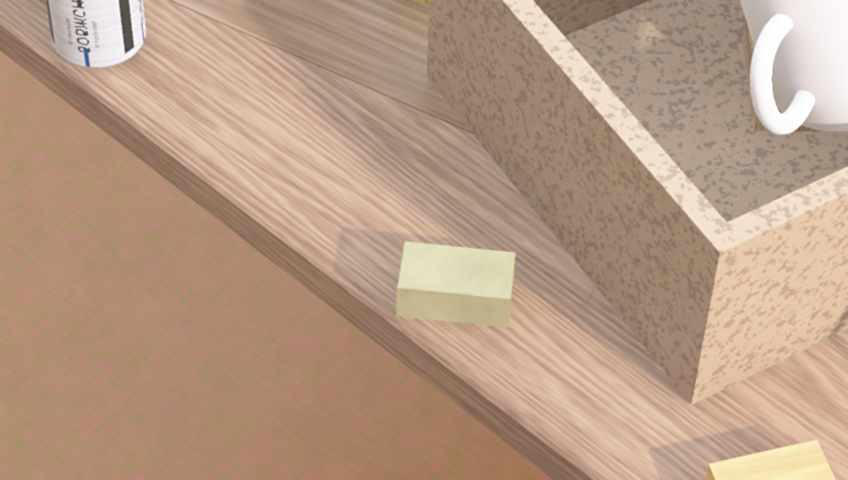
how far away is the surface at column 24, row 355 from the camera in this shot
Report lengths in meters. Just the number.
1.89
From where the camera stands, is the mug at pixel column 799, row 63 or the surface at column 141, row 202 closer?
mug at pixel column 799, row 63
depth from camera for the block at pixel column 455, row 284
Report lengths in meters. Just the number.
1.15
